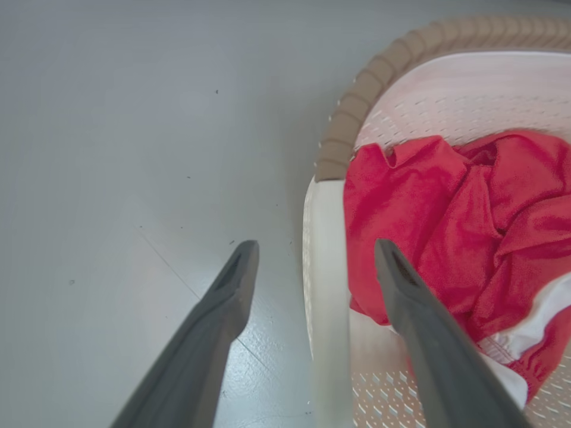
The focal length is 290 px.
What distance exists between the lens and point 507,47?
0.104m

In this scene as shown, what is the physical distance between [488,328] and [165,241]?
23.9 centimetres

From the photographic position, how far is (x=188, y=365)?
62 millimetres

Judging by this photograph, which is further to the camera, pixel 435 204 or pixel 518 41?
pixel 435 204

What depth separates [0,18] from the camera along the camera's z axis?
21.8 cm

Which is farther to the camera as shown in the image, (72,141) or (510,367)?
(72,141)

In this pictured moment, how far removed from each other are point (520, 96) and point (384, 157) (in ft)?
0.294

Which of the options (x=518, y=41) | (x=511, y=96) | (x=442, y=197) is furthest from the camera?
(x=442, y=197)

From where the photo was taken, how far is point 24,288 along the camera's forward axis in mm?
230

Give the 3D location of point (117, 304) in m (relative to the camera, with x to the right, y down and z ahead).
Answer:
(-0.126, 0.068, 0.234)

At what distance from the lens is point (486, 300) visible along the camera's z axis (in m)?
0.178

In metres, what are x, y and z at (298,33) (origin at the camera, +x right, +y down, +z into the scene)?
(0.010, -0.149, 0.233)

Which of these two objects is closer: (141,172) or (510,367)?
(510,367)

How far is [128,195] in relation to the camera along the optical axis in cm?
23.2

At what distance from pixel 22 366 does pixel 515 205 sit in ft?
1.226

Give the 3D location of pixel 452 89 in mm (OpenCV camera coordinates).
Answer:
(90, -68, 145)

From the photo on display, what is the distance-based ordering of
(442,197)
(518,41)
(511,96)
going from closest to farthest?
(518,41) < (511,96) < (442,197)

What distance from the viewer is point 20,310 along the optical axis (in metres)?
0.231

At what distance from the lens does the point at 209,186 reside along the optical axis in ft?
0.772

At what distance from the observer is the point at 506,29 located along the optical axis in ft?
0.305

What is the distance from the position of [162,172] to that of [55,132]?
8.0cm

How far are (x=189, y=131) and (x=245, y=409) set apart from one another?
0.739 feet

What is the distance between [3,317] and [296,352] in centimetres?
22.1
